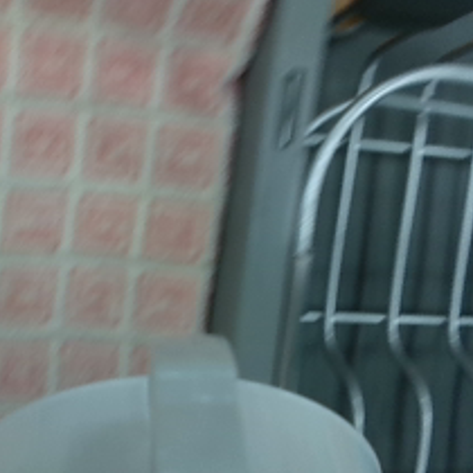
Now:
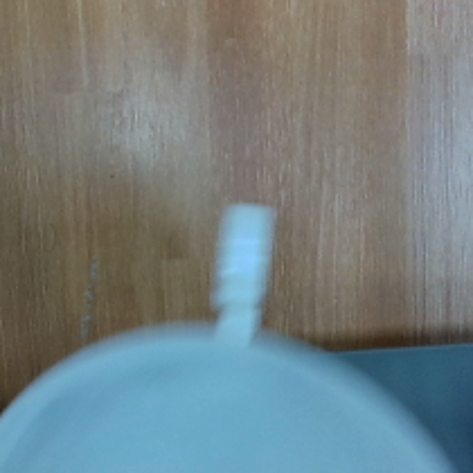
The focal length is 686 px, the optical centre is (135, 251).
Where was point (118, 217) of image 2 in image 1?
out of view
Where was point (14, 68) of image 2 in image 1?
out of view
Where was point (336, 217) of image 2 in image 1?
out of view
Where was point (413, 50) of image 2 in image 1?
out of view
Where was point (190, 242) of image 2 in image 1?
out of view
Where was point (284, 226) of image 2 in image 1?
out of view
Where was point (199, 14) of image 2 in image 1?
out of view
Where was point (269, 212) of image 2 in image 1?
out of view
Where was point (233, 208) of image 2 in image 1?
out of view
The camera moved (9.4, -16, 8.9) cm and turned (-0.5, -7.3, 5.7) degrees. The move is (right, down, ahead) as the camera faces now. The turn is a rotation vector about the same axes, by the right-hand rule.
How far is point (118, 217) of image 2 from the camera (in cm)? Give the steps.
Match in image 1: out of view, so can't triangulate
Estimated depth ≈ 22.1 cm
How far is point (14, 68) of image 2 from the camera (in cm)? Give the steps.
Match in image 1: out of view, so can't triangulate
Estimated depth ≈ 21.3 cm
